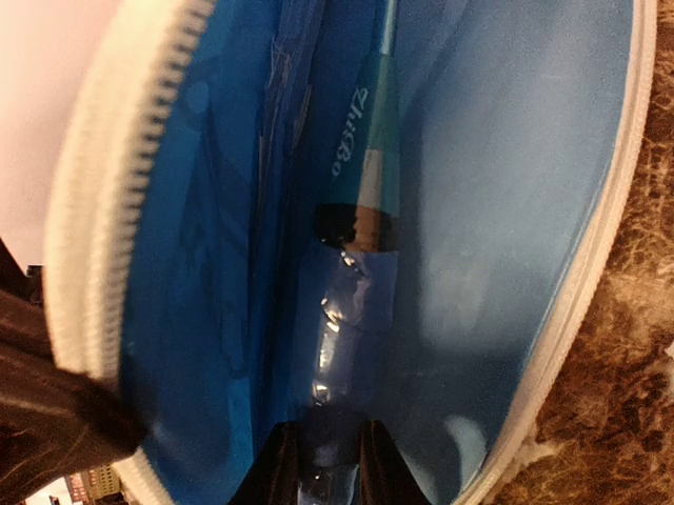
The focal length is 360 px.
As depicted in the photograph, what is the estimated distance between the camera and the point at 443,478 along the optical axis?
0.09 m

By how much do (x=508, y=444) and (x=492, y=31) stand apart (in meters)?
0.11

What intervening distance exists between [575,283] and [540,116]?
1.62 inches

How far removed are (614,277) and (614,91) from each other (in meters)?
0.04

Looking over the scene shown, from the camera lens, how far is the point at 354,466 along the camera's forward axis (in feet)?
0.28

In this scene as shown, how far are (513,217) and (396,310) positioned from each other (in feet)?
0.14

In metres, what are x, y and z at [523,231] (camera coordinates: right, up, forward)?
(0.048, 0.005, 0.079)

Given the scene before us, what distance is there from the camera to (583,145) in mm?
67

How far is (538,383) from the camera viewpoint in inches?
3.00

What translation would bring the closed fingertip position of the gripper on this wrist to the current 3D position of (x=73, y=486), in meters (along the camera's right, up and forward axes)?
(-0.496, -0.403, 0.385)

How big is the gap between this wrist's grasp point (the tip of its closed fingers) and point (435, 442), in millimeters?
33

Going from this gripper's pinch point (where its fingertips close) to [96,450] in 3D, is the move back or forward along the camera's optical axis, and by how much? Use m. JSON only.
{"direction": "back", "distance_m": 0.052}

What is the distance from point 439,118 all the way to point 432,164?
0.01m

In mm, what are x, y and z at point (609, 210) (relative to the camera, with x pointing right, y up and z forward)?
(65, 10, 65)

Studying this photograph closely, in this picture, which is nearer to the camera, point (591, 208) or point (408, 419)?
point (591, 208)

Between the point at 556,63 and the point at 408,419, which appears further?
the point at 408,419

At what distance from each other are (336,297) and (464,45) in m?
0.08

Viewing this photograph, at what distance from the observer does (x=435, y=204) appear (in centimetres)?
9.4

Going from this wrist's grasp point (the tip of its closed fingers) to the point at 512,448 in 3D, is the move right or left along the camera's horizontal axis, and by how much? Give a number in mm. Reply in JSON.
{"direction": "right", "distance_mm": 49}

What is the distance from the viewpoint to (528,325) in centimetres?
7.9

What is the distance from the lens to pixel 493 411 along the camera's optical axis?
84mm

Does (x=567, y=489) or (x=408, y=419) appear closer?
(x=567, y=489)

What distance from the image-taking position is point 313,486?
86mm

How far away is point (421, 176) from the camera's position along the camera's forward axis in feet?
0.31

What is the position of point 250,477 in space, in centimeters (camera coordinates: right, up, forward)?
(-1.6, -4.7, 6.5)
